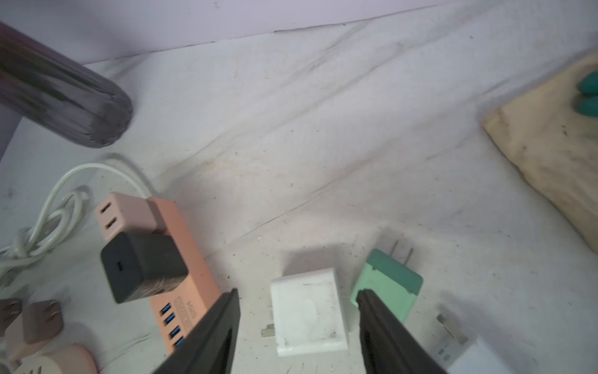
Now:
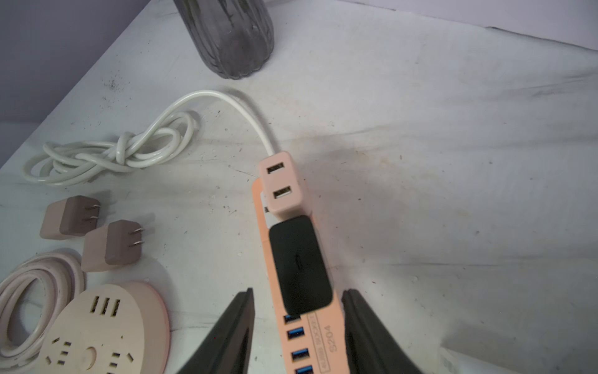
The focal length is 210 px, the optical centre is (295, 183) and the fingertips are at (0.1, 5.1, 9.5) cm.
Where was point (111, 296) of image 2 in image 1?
[34, 367]
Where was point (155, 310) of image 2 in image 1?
[79, 361]
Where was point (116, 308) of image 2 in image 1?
[39, 372]
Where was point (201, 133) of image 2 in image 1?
[92, 201]
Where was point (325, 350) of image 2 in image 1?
[189, 319]
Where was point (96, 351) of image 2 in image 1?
out of view
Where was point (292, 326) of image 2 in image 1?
[166, 315]
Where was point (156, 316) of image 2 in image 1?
[80, 364]
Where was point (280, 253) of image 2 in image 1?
[108, 267]
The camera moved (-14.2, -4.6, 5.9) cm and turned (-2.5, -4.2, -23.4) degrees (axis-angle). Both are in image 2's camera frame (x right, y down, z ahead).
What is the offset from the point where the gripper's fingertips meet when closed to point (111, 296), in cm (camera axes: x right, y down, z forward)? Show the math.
In image 1: (34, 367)
Lens distortion: small
Without the rotation = (34, 367) rotated by (2.5, 4.2, 23.4) degrees = (33, 235)
Parallax in x = 33 - 111 = -78 px
Pixels from centre = 33 - 295 = -262 px
Depth = (focal length * move right - pixels from centre * move ahead) / parallax = (210 * (-14.2) - (-262) * 5.9) / (-78) = (-2982 - (-1545.8)) / (-78) = -1436.2 / (-78) = 18.4 cm
Right of the camera: about -16.2 cm
Down from the camera: about 9.4 cm
Offset = (right, down, depth) - fingertips = (-16.2, 9.4, 18.4) - (0.1, 5.1, 9.5) = (-16.3, 4.3, 8.9) cm
Would the fingertips close on that exact spot? no
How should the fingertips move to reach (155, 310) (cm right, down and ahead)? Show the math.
In image 1: (79, 361)
Lens distortion: small
Without the rotation = (79, 361) rotated by (2.5, 4.2, 23.4) degrees = (68, 247)
Parallax in x = 68 - 155 = -87 px
Pixels from centre = 68 - 295 = -227 px
Depth = (focal length * move right - pixels from centre * move ahead) / parallax = (210 * (-14.2) - (-227) * 5.9) / (-87) = (-2982 - (-1339.3)) / (-87) = -1642.7 / (-87) = 18.9 cm
Right of the camera: about -12.6 cm
Down from the camera: about 10.7 cm
Offset = (right, down, depth) - fingertips = (-12.6, 10.7, 18.9) - (0.1, 5.1, 9.5) = (-12.7, 5.6, 9.4) cm
Would the fingertips close on that exact spot? no
